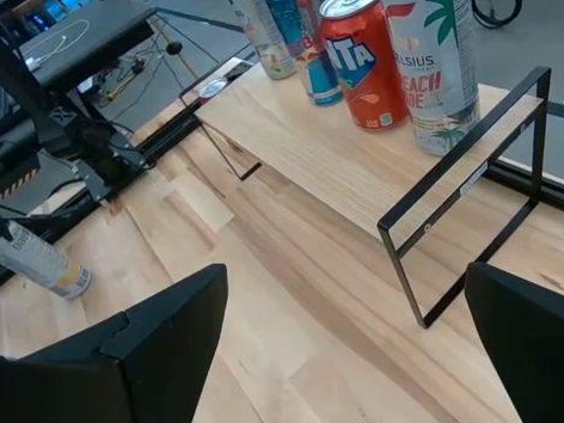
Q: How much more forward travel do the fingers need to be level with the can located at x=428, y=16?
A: Approx. 175 mm
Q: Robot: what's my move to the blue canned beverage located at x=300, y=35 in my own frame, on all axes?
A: Left by 25 mm; up by 84 mm; forward by 331 mm
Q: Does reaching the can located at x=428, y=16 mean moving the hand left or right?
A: Right
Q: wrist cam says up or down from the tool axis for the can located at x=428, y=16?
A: Up
